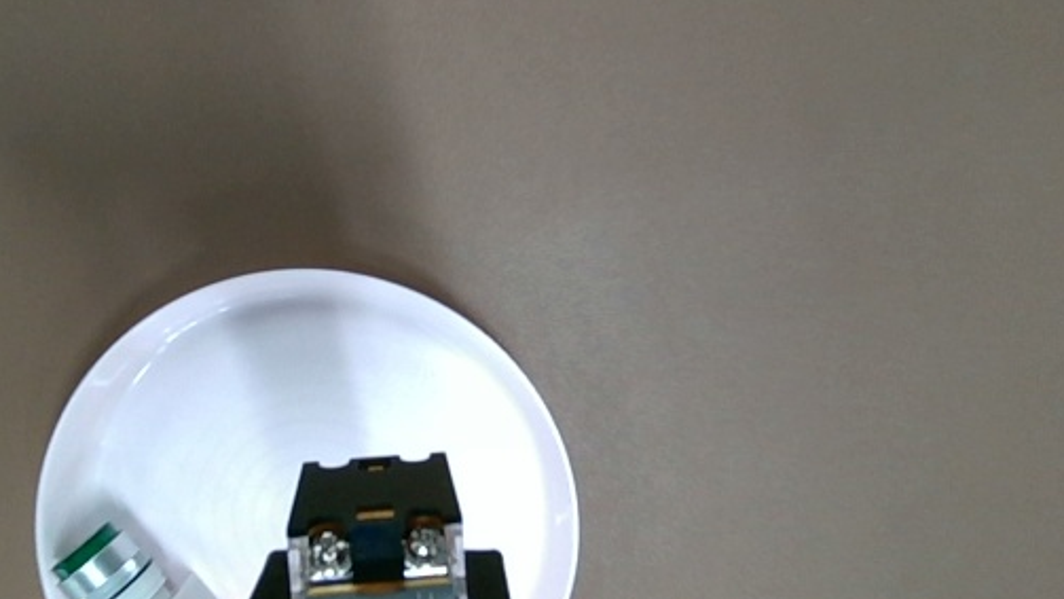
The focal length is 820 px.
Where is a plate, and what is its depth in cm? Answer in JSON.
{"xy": [390, 398], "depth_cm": 28.6}
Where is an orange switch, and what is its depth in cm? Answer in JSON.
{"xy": [373, 585], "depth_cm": 13.0}
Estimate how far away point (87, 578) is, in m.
0.265
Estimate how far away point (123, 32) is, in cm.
27.5
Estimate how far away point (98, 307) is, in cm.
28.4
